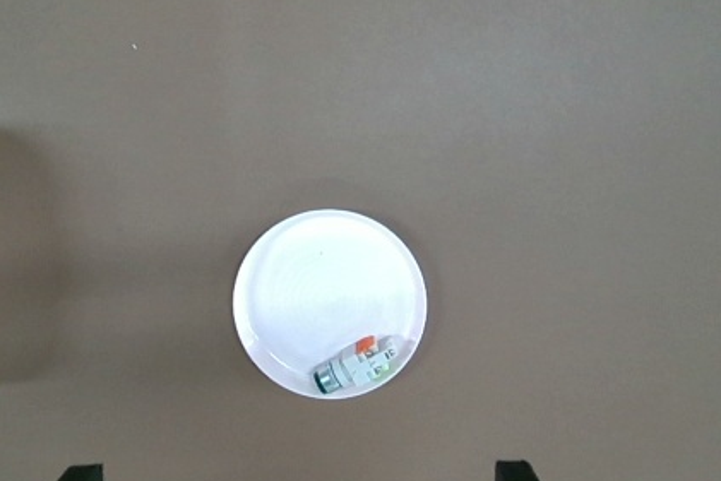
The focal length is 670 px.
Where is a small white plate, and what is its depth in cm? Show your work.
Pixel: (327, 281)
Opposite edges: (233, 303), (425, 303)
Apparent size = 425 - 233 = 192 px
True size ~ 18.4 cm
Distance = focal length * true size / apparent size = 670 * 18.4 / 192 = 64.2 cm
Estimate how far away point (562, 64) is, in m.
0.613
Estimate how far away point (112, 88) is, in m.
0.630
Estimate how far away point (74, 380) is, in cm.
66.9
